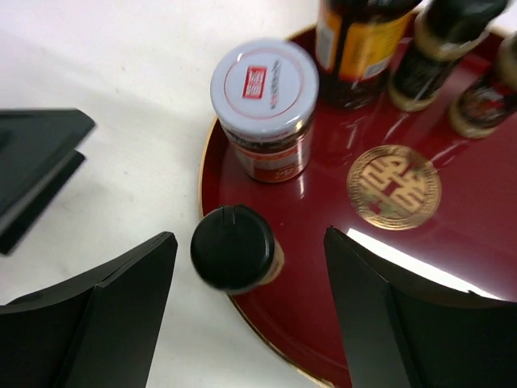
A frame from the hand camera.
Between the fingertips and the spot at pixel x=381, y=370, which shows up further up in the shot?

The fingertips.

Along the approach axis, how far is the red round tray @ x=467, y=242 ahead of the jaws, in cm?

Around 4.3 cm.

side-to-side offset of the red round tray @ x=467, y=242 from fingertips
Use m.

0.161 m to the right.

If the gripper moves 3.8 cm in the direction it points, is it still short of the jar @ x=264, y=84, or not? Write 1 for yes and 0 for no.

1

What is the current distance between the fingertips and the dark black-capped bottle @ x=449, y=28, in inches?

Around 6.6 in.

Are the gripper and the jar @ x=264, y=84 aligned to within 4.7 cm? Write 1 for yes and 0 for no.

1

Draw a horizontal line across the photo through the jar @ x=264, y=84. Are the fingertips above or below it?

Below.

